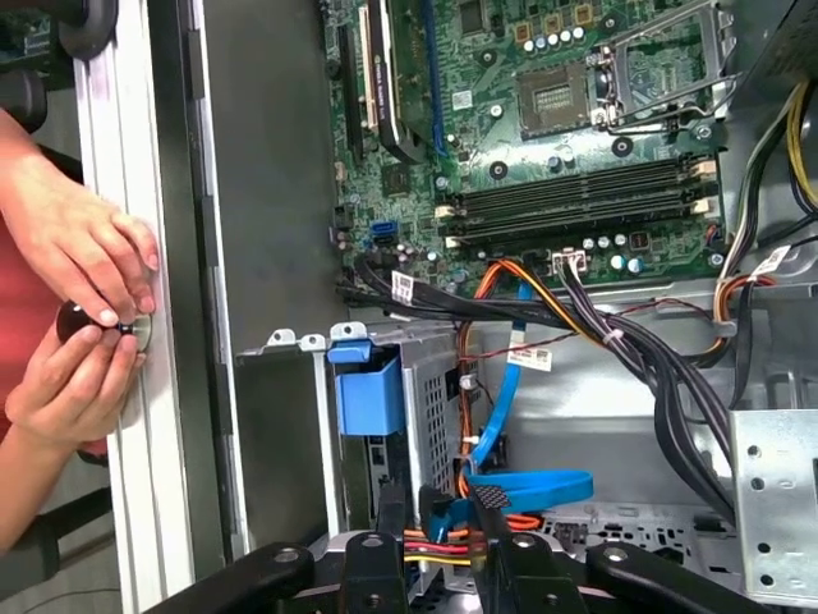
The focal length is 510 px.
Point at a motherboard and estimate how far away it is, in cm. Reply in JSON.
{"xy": [538, 133], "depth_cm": 32.0}
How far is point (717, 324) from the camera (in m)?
0.266
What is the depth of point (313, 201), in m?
0.340
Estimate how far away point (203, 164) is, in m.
0.230
